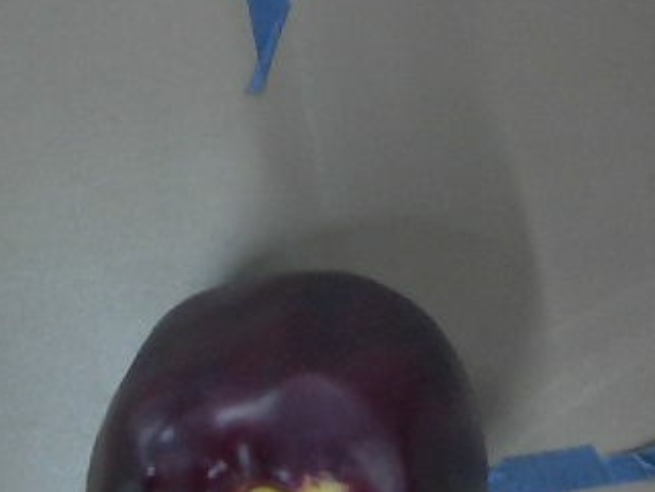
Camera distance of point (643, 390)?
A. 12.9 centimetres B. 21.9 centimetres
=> B.
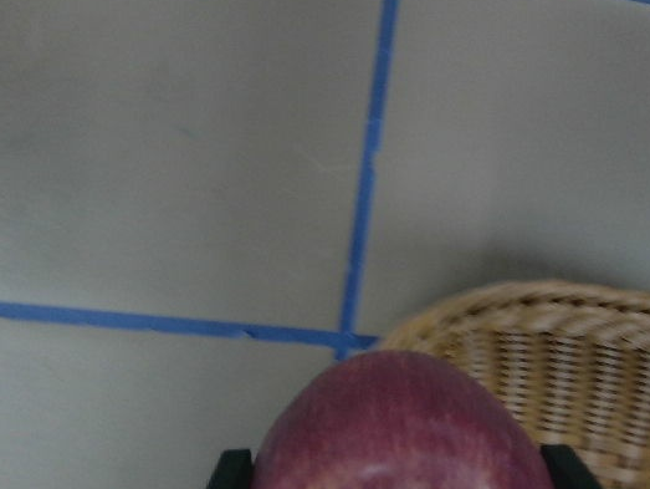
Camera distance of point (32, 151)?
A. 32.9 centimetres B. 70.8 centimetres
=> A.
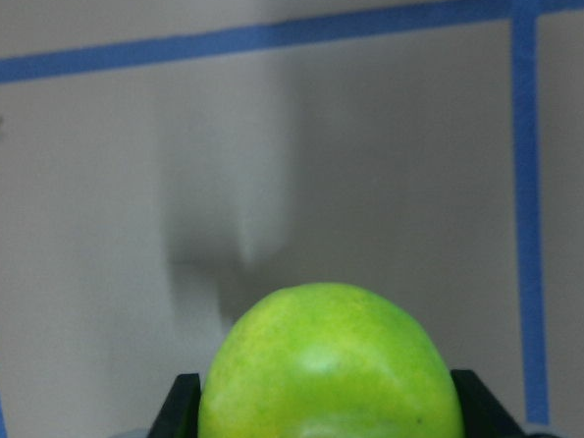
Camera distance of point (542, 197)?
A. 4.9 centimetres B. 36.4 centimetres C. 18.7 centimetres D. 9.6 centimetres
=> C.
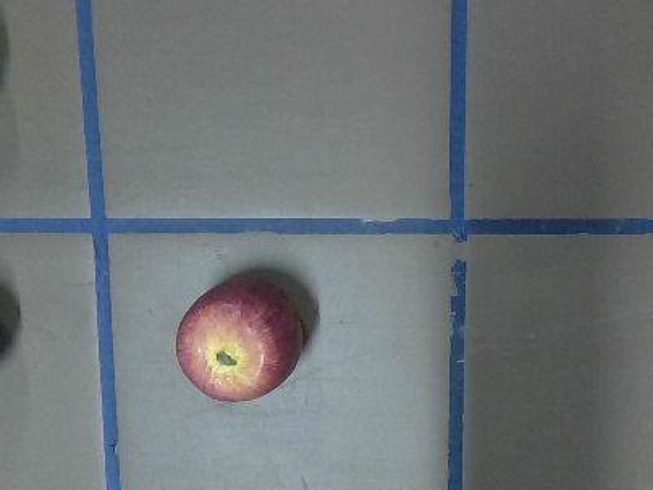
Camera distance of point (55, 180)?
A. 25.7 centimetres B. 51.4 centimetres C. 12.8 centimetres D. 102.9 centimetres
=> B.
